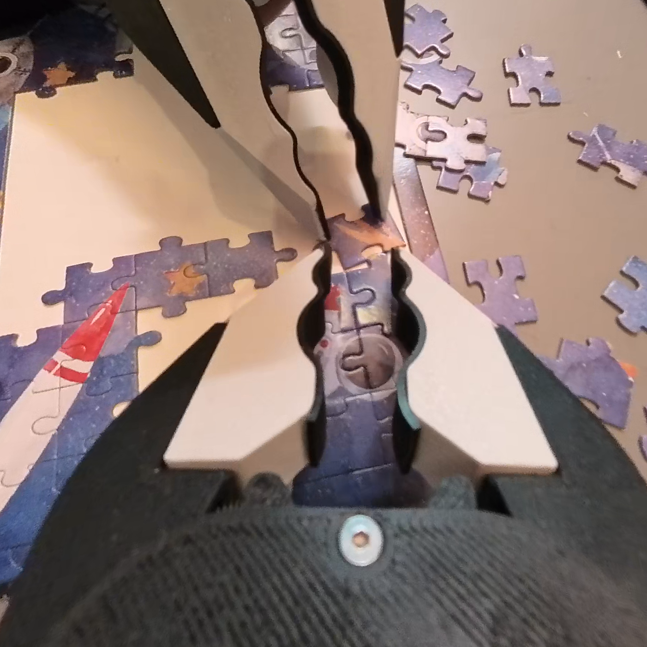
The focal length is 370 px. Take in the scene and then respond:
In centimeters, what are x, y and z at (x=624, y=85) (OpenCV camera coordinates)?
(16.6, -13.2, 17.5)

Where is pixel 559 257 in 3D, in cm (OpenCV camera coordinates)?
(11.2, -3.2, 16.2)

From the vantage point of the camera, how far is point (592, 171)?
0.551 feet

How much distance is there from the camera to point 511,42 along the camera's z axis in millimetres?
188

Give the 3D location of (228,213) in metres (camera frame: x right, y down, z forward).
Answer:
(-0.045, -0.055, 0.182)

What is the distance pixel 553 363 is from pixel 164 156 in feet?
0.691

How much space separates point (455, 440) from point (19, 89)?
0.278 metres

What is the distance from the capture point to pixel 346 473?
154 mm

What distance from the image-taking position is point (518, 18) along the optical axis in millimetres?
190

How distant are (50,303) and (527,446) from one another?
19.7cm

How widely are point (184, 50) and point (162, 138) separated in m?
0.091

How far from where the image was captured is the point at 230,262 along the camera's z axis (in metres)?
0.176

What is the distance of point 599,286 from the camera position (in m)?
0.158

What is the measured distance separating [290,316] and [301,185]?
0.232 ft

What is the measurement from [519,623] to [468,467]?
23mm

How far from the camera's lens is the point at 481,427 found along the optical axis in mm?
69

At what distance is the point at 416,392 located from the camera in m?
0.077

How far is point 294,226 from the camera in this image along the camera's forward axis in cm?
17.7
